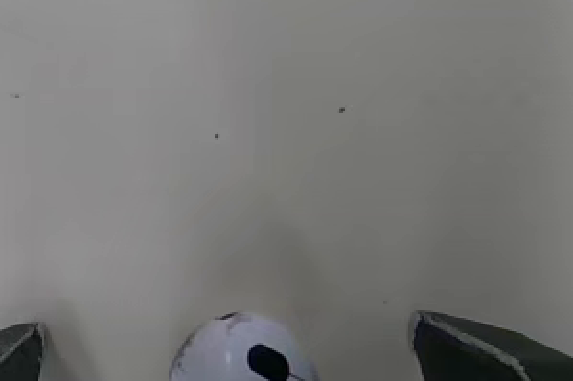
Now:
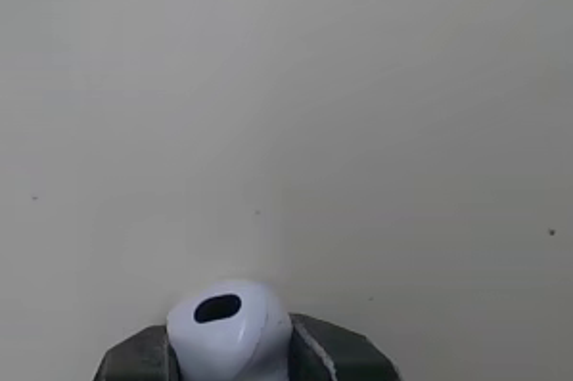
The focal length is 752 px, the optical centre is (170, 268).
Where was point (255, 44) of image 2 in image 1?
[74, 221]
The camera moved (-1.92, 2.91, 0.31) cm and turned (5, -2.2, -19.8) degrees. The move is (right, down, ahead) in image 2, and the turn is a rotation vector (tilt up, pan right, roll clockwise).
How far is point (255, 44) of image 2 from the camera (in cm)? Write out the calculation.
In image 1: (74, 221)
Lens distortion: small
Corrected for the turn = (74, 221) rotated by (-5, 2.2, 19.8) degrees = (113, 261)
Disparity in y = 261 - 44 = 217 px
Pixels from centre = 261 - 268 = -7 px
Depth = (focal length * move down - pixels from centre * move ahead) / disparity = (752 * 2.91 - (-7) * 0.31) / 217 = (2188.32 - (-2.17)) / 217 = 2190.49 / 217 = 10.1 cm
